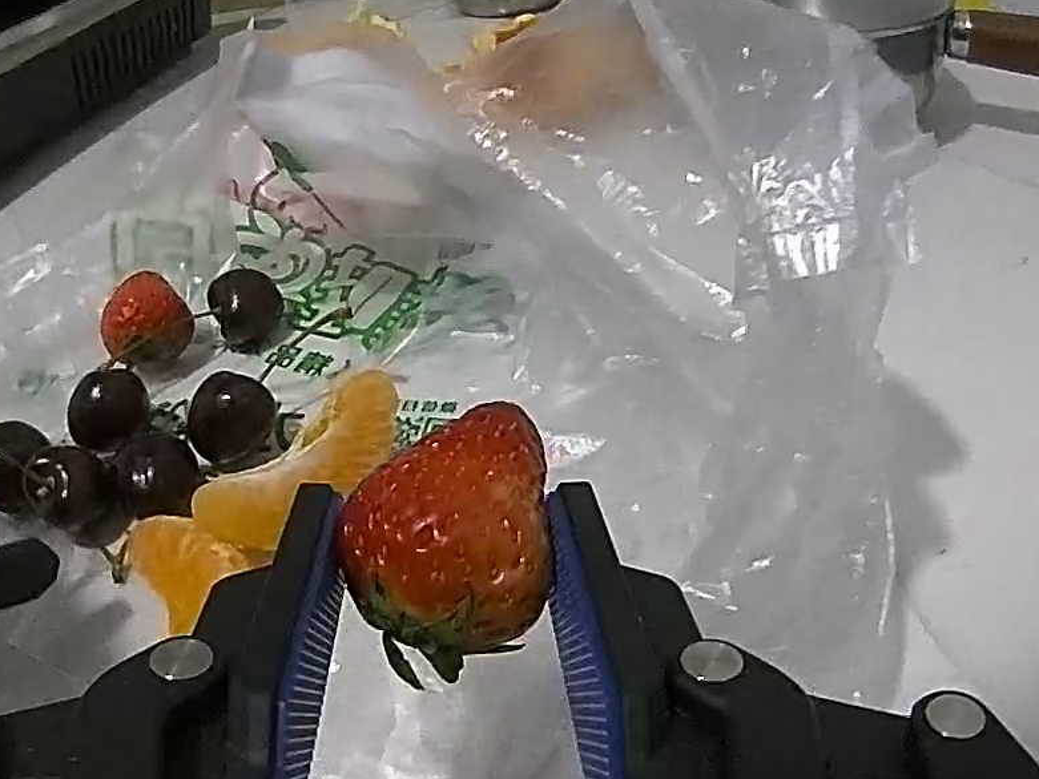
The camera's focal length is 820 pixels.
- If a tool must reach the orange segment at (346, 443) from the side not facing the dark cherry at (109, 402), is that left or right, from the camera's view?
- Right.
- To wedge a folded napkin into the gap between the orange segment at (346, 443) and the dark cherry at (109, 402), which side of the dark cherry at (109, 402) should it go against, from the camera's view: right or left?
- Right.
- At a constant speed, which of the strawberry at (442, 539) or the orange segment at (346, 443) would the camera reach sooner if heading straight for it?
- The strawberry.
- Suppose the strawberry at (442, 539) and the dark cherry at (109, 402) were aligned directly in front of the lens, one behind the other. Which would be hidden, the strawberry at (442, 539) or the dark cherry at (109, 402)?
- The dark cherry.
